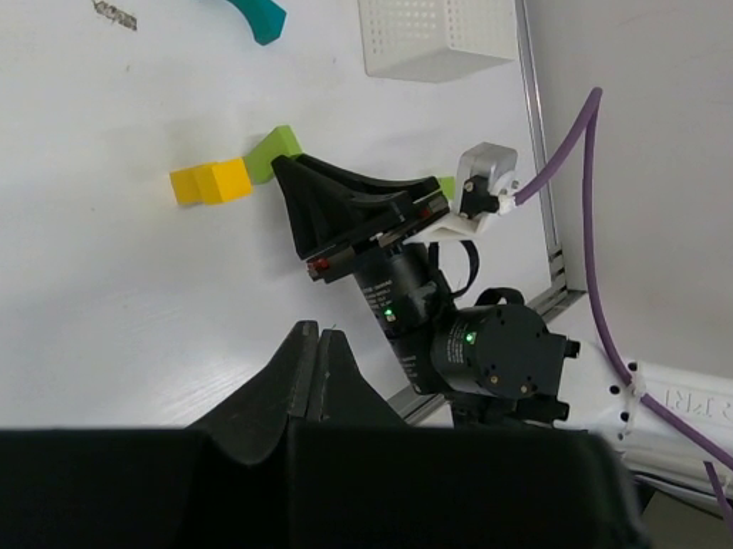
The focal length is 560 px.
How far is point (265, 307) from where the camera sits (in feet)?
1.555

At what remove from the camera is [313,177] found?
402 millimetres

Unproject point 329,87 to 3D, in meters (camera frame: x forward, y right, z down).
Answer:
(0.522, -0.035, -0.175)

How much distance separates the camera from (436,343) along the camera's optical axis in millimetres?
368

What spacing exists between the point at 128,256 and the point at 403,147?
1.045ft

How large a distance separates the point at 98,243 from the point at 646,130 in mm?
713

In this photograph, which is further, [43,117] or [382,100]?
[382,100]

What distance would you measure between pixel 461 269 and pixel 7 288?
18.80 inches

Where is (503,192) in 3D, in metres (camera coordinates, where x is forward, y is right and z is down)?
(0.342, 0.082, -0.049)

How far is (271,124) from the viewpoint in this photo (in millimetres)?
475

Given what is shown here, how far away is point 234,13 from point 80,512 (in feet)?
1.585

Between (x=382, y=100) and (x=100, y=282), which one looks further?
(x=382, y=100)

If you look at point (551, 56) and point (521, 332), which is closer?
point (521, 332)

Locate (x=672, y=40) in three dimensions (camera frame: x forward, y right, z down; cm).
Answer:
(71.9, 38.7, -29.7)

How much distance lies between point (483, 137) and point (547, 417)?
41.3 cm

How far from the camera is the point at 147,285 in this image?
1.310ft

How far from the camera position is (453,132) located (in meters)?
0.659

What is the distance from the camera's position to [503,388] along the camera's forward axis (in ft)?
1.087

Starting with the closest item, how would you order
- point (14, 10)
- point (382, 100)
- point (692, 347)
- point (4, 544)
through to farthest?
point (4, 544)
point (14, 10)
point (382, 100)
point (692, 347)

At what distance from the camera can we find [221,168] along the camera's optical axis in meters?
0.359

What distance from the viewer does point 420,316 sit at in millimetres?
386

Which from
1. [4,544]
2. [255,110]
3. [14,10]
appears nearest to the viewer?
[4,544]
